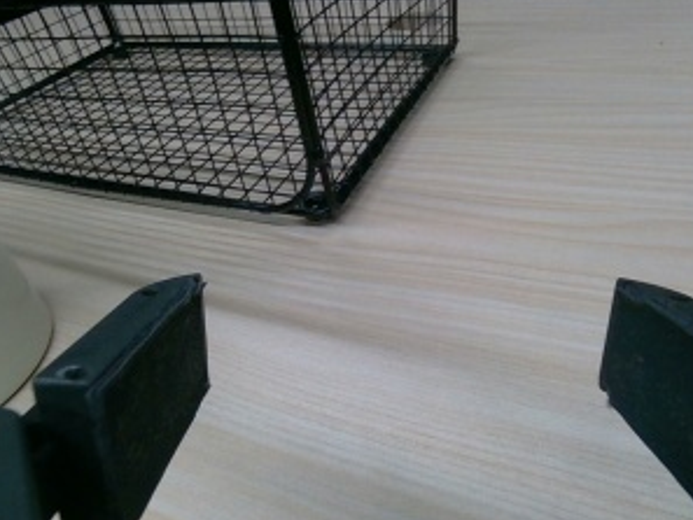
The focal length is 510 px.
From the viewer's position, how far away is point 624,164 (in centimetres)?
23.0

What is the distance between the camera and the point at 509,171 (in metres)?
0.239

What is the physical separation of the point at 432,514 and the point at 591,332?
7.9cm

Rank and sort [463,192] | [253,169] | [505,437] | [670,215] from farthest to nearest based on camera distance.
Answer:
1. [253,169]
2. [463,192]
3. [670,215]
4. [505,437]

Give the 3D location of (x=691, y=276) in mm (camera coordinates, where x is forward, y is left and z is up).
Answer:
(175, -121, -6)

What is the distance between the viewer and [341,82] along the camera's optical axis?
340mm

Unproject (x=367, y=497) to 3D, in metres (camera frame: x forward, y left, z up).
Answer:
(0.135, -0.006, -0.064)

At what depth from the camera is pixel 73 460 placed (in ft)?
0.205

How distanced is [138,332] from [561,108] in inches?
10.62

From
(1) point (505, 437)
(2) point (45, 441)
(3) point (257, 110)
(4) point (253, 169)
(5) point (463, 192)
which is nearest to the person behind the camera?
(2) point (45, 441)

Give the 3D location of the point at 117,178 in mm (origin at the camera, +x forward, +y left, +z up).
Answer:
(286, 128, 46)

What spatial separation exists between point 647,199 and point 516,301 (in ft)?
0.273

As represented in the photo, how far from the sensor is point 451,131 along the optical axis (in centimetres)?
27.6

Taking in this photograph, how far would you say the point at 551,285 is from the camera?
0.595 ft

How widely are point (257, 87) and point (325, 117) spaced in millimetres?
83

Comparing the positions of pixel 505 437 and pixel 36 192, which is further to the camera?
pixel 36 192

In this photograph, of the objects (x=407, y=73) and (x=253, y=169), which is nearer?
(x=253, y=169)

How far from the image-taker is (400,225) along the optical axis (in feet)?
0.722

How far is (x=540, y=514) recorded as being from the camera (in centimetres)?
12.5

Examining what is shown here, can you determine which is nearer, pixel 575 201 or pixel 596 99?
pixel 575 201

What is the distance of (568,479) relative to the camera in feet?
0.427

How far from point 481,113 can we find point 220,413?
8.49 inches

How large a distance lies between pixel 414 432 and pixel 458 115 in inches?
7.85
